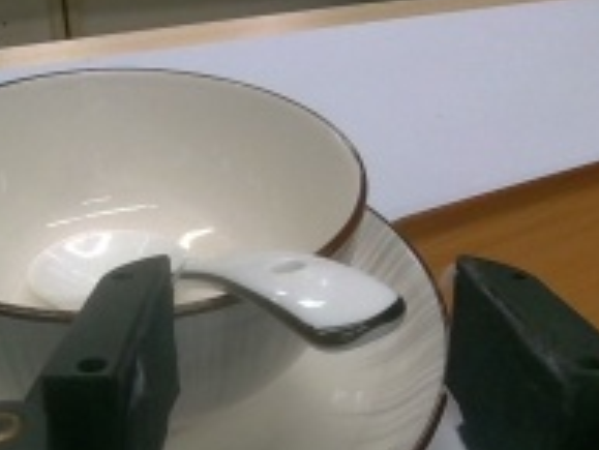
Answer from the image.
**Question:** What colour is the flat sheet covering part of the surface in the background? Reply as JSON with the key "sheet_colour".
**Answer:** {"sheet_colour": "white"}

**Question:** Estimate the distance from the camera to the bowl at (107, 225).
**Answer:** 20.7 cm

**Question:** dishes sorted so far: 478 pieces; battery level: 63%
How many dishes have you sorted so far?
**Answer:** I have sorted 478 pieces so far.

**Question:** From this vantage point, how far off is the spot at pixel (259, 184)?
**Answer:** 19.9 cm

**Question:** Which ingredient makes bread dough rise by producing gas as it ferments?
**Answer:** Yeast.

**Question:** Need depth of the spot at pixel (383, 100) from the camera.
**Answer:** 38.4 cm

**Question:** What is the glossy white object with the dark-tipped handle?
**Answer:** It is a spoon.

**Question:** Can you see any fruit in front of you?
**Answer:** No, no fruit.

